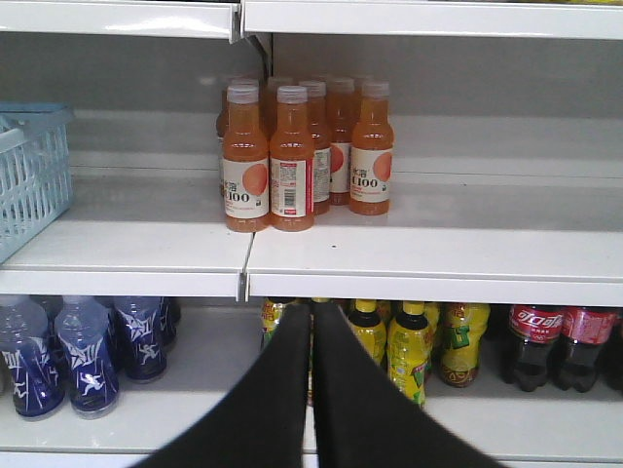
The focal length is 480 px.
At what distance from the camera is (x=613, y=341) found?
81.6 centimetres

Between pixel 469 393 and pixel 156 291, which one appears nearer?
pixel 156 291

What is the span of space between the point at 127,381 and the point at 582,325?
0.755 metres

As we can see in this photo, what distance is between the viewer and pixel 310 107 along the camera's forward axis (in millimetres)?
673

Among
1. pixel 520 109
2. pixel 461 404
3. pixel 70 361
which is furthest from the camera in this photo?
pixel 520 109

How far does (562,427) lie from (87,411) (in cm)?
73.8

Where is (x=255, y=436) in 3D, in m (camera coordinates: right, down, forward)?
(-0.007, 0.029, 0.065)

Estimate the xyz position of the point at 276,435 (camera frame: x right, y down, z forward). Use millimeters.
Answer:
(-4, 29, 65)

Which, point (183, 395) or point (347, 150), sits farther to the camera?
point (183, 395)

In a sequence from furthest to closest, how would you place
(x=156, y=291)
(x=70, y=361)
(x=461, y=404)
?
(x=461, y=404)
(x=70, y=361)
(x=156, y=291)

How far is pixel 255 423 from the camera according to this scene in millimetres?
68

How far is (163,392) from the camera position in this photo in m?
0.811

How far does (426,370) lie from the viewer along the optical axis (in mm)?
789

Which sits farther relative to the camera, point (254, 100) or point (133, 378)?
point (133, 378)

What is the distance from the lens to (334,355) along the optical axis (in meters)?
0.090

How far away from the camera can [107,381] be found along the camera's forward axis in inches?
29.67

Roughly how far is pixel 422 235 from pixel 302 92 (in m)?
0.263

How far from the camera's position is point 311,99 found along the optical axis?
2.201 feet

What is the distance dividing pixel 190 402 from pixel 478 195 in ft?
1.960

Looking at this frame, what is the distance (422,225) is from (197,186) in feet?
1.301

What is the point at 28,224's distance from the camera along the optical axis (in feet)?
2.079

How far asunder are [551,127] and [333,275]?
0.535 meters

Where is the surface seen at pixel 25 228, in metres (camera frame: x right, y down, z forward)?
(-0.366, 0.010, 0.626)
